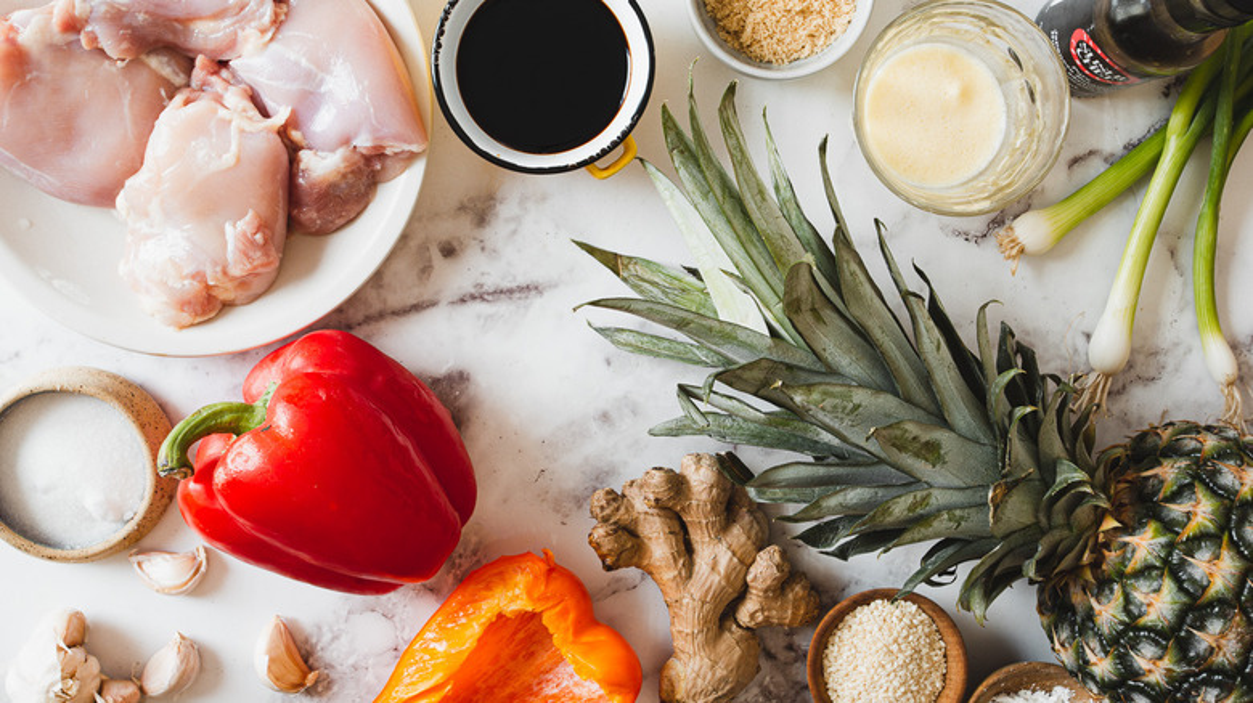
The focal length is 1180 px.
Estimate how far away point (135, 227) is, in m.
0.410
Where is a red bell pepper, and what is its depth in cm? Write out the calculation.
Location: (328, 469)
Edges: (164, 443), (473, 495)
Apparent size = sqrt((473 - 164)**2 + (495 - 443)**2) = 313 px
Physical size ~ 10.5 cm
Distance from the camera = focal length * physical size / apparent size = 1180 * 10.5 / 313 = 39.6 cm
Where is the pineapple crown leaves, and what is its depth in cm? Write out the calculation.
Location: (853, 382)
Edges: (646, 170), (1080, 565)
Apparent size = sqrt((1080 - 646)**2 + (565 - 170)**2) = 587 px
Physical size ~ 17.8 cm
Distance from the camera = focal length * physical size / apparent size = 1180 * 17.8 / 587 = 35.8 cm
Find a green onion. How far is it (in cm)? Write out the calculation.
Location: (1208, 233)
Edges: (1224, 419), (1234, 31)
Apparent size = sqrt((1234 - 1224)**2 + (419 - 31)**2) = 388 px
Physical size ~ 13.9 cm
Distance from the camera = focal length * physical size / apparent size = 1180 * 13.9 / 388 = 42.3 cm
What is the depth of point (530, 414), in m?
0.445
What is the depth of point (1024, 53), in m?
0.408
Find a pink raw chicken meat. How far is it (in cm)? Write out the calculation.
Location: (204, 203)
Edges: (182, 325), (227, 74)
Apparent size = sqrt((227 - 182)**2 + (325 - 74)**2) = 255 px
Physical size ~ 8.7 cm
Distance from the camera = focal length * physical size / apparent size = 1180 * 8.7 / 255 = 40.3 cm
